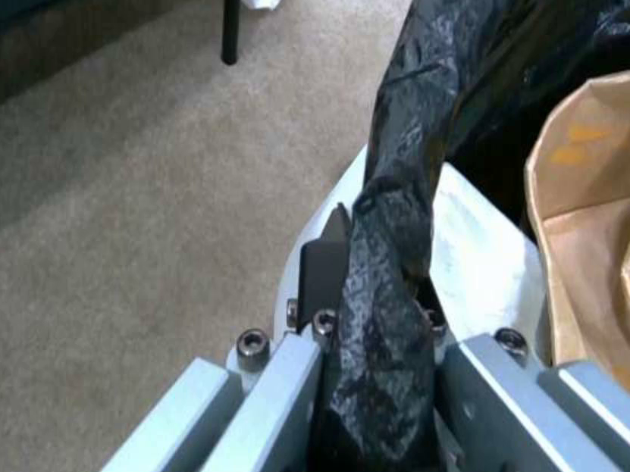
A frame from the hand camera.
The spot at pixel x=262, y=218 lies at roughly 49.9 centimeters from the camera.
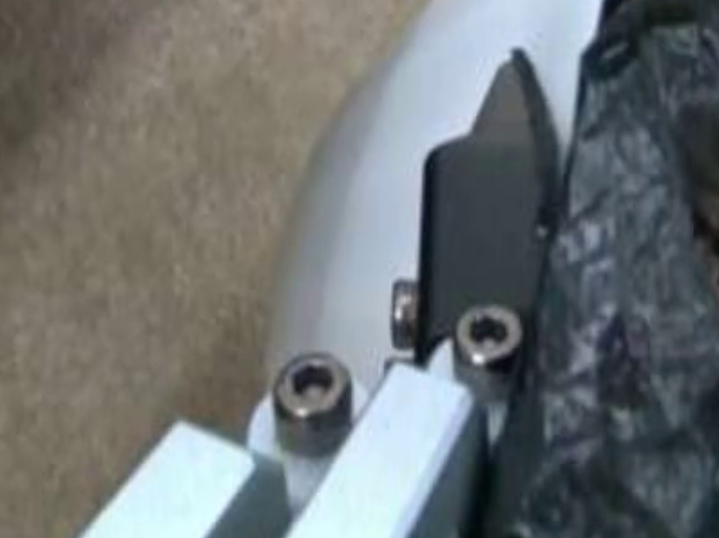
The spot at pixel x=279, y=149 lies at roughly 51.8 centimeters from the camera.
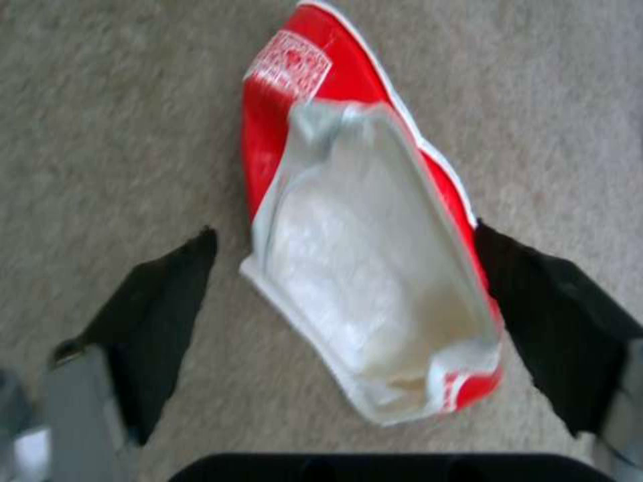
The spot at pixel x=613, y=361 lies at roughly 7.1 centimeters from the camera.
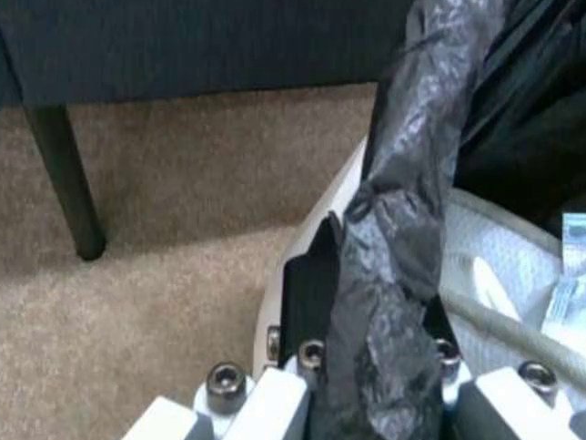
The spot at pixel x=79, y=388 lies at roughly 37.6 centimeters from the camera.
